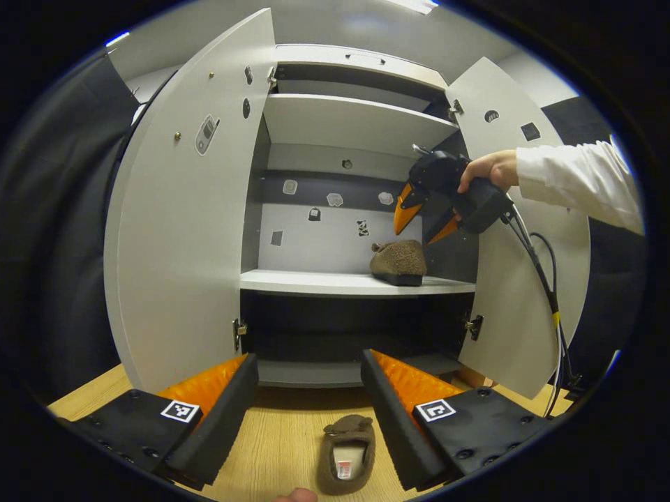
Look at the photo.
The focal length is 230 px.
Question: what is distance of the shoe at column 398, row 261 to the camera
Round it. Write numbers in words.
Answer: Sixteen inches.

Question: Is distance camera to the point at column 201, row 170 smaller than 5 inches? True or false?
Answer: False.

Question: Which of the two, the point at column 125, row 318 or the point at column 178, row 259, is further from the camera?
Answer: The point at column 178, row 259.

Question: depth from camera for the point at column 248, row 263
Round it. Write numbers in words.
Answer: Twenty inches.

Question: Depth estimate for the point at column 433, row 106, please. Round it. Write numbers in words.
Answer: Twenty-one inches.

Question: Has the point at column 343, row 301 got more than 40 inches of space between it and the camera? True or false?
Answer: False.

